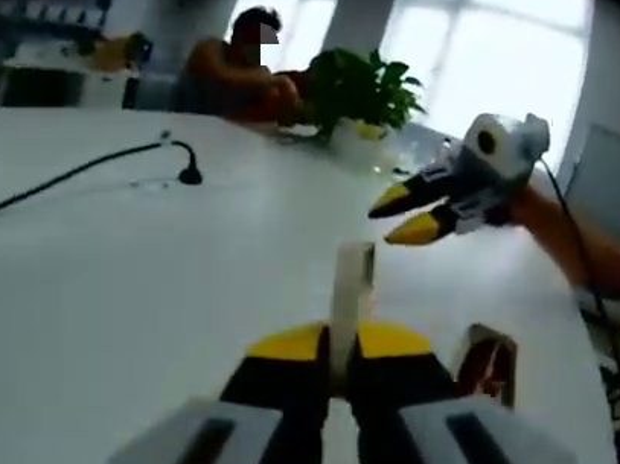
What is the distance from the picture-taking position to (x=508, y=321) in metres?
0.301

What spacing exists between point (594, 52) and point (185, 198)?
2756 mm

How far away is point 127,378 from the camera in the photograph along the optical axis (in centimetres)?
15.1

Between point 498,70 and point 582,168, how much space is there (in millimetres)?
993

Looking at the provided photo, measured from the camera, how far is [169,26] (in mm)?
3818

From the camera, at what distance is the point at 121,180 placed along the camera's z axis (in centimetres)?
38.5

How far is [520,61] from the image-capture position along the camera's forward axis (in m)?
1.766

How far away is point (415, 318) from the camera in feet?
0.935

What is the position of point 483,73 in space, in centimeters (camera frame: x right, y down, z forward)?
(133.6, -119.2, 196.7)

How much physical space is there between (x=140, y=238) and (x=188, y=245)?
50 millimetres

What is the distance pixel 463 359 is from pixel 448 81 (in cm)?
251.5

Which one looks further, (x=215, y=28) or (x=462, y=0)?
(x=215, y=28)

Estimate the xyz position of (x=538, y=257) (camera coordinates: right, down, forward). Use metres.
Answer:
(0.476, 0.073, 0.547)

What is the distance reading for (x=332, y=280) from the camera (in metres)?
0.319

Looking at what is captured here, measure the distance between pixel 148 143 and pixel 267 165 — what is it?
10.20 inches

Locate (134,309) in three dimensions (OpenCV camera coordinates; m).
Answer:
(-0.127, 0.060, 0.203)

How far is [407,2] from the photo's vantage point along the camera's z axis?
2.165 m

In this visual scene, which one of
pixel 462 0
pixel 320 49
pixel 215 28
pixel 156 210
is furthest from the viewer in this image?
pixel 215 28

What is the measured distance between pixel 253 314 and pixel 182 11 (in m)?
5.406

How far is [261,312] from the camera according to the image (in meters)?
0.247

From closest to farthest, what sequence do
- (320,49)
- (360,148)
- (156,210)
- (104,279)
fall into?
(104,279)
(156,210)
(360,148)
(320,49)

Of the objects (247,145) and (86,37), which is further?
(86,37)
